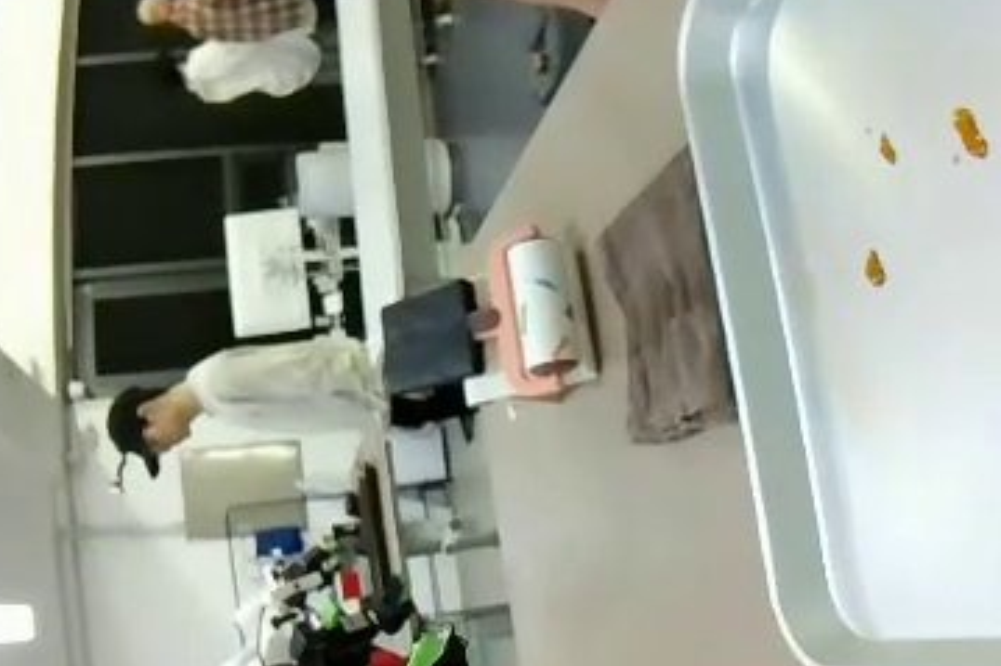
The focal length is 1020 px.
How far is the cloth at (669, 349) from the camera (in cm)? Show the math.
Actual span ≈ 16.0 cm
Edge pixels: (642, 190), (685, 437)
Apparent span = √((685 - 642)² + (437 - 190)²) = 251 px
Distance = focal length · actual span / apparent span = 1020 · 16.0 / 251 = 65.0 cm
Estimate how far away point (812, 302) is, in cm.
47.3
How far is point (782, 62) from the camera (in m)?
0.48
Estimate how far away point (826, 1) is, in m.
0.43
